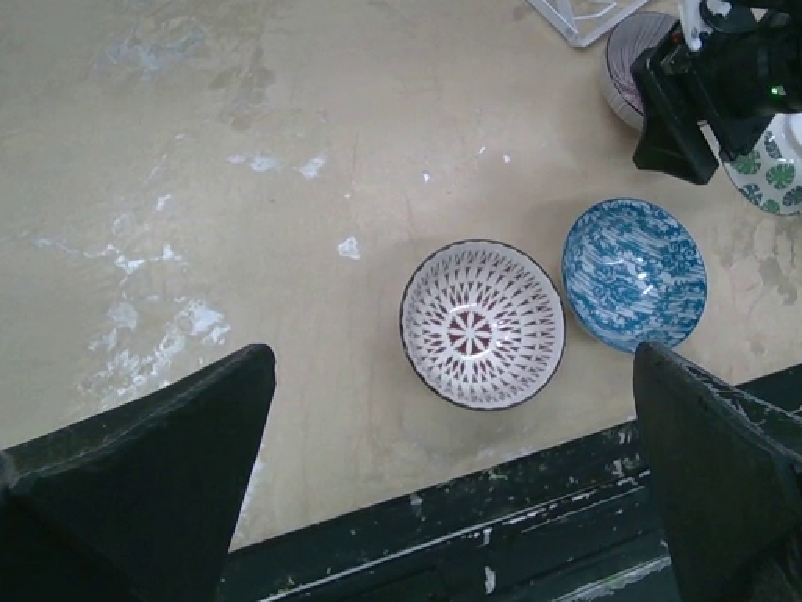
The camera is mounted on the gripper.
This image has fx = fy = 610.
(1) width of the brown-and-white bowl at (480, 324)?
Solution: about 11.3 cm
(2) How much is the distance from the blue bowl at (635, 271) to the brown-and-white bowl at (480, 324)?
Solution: about 14.1 cm
